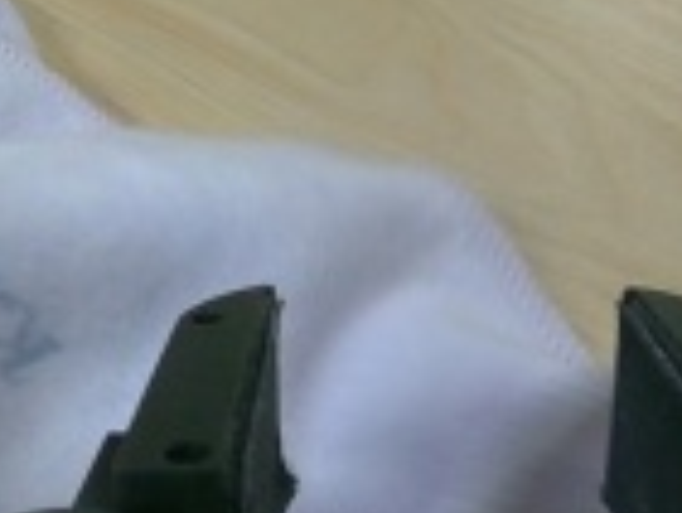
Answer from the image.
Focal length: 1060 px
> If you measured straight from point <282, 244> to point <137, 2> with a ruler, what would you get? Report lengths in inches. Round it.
Approx. 5 in
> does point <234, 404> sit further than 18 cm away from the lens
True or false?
False
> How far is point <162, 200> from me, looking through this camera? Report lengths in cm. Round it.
Approx. 18 cm
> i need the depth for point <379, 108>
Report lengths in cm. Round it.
Approx. 23 cm
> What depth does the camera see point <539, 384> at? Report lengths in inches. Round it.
Approx. 6 in
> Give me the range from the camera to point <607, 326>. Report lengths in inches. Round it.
Approx. 7 in
